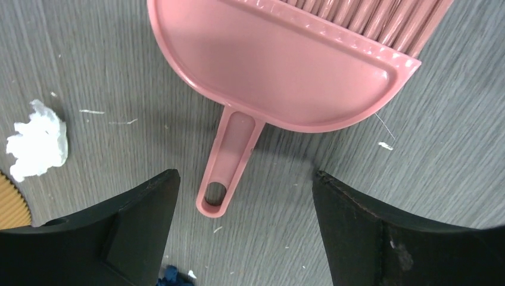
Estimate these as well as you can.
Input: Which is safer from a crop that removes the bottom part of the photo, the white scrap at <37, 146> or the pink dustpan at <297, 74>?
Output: the pink dustpan
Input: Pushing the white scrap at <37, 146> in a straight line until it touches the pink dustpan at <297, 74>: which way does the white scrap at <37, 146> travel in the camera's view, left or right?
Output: right
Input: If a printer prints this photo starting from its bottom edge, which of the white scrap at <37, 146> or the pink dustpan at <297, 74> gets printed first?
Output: the white scrap
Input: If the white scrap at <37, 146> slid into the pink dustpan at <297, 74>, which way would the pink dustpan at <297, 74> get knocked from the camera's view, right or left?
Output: right
